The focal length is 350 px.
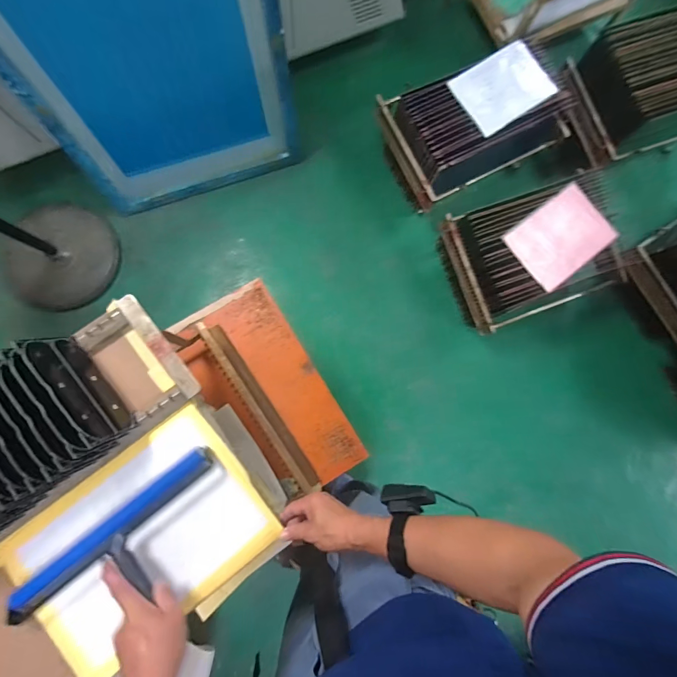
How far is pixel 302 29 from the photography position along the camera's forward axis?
1.181 metres

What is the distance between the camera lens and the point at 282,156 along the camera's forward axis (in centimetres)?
134.5

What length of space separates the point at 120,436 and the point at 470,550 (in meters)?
0.469

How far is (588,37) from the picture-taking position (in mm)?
1429

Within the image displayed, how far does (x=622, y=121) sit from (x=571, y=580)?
1468 mm

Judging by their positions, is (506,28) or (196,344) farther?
(506,28)

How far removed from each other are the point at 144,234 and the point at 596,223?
1560 mm

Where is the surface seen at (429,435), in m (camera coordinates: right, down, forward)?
(0.341, 0.364, 1.332)

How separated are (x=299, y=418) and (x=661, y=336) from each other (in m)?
1.395

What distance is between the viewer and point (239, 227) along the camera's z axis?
1.424m

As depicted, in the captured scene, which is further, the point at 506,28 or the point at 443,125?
the point at 506,28

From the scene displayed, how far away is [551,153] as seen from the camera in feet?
4.364

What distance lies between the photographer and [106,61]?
3.069ft

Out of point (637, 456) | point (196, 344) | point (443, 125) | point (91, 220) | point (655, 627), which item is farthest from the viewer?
point (637, 456)

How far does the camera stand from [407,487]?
0.486 metres

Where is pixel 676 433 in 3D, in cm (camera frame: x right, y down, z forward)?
(131.5, 37.1, 137.8)

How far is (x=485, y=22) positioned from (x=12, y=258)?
2051mm

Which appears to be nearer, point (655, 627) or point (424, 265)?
point (655, 627)

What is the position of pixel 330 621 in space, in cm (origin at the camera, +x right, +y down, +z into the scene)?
(-1.0, 37.6, 47.0)

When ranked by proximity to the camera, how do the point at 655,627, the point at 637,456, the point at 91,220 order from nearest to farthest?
the point at 655,627 < the point at 91,220 < the point at 637,456

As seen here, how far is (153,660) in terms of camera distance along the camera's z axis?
15.34 inches

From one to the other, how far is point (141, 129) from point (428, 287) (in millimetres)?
1100

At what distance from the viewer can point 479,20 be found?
149.3 centimetres
